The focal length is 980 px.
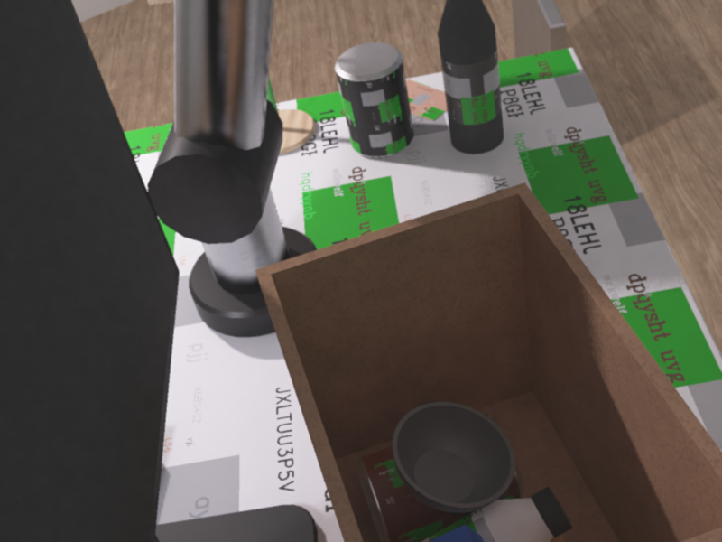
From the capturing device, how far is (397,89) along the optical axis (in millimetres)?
1061

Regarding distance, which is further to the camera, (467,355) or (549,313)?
(467,355)

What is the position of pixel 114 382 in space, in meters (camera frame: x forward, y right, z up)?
(0.594, -0.150, -0.068)

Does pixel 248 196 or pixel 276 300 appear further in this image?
pixel 248 196

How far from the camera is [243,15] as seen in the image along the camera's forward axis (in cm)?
73.2

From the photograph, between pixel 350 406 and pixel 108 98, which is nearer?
pixel 108 98

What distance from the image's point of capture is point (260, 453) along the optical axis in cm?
83.6

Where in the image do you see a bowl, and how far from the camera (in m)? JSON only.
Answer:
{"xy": [452, 457], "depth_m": 0.679}

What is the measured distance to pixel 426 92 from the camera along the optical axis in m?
1.193

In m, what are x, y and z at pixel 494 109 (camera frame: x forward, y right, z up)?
(1.058, 0.144, 0.174)

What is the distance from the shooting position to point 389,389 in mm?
779

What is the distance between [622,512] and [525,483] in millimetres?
97

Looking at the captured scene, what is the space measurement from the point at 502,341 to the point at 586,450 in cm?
10.9

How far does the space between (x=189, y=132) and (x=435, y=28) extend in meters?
1.960

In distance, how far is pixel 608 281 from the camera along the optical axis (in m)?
0.916

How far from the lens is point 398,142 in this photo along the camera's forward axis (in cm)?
110.0

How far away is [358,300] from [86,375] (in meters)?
0.223

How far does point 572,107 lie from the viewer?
1124 millimetres
